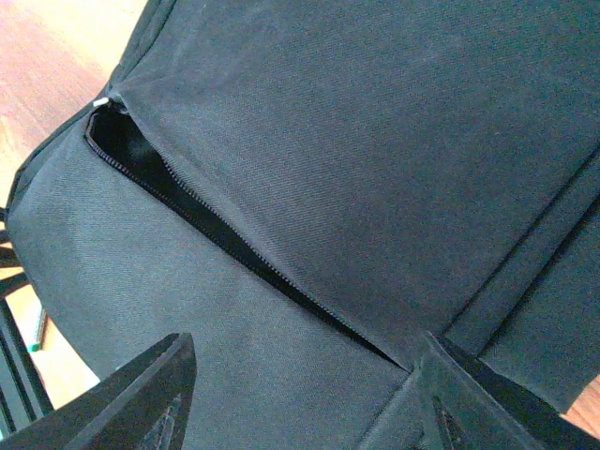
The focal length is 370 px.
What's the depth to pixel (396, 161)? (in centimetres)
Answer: 12.3 cm
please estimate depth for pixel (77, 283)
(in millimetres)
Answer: 176 mm
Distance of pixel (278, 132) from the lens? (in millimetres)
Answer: 126 mm
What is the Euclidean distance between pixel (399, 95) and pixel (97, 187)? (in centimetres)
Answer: 13.0 cm
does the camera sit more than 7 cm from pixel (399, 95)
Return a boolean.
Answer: true
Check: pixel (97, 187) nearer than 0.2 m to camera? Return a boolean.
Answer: true
